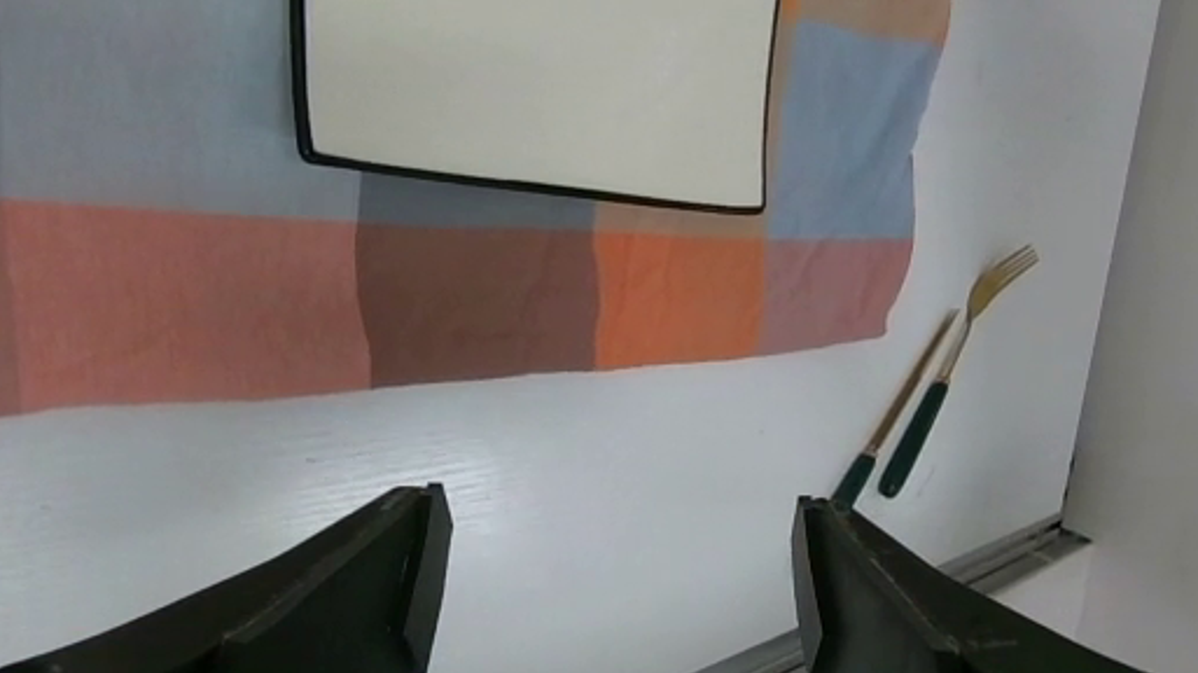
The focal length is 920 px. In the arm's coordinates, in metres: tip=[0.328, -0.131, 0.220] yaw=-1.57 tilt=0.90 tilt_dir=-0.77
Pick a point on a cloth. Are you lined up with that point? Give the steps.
Cloth: at (124, 237)
Going straight down, the gripper lands at: (218, 326)
Gap right in the image ≈ -0.023 m
Gap up in the image ≈ 0.030 m
Image right, in the arm's axes = (cos(yaw), sin(yaw)) = (cos(-1.57), sin(-1.57)) = (0.001, -1.000)
Image up, in the arm's axes = (-sin(yaw), cos(yaw)) = (1.000, 0.001)
Move = gap right × image right + gap up × image up = -0.023 × (0.001, -1.000) + 0.030 × (1.000, 0.001) = (0.030, 0.023) m
New position = tip + move = (0.328, -0.131) + (0.030, 0.023) = (0.358, -0.108) m
Distance to move = √(0.030² + 0.023²) = 0.038 m
Lined up (within 0.02 m)? 0.038 ≥ 0.02, so no
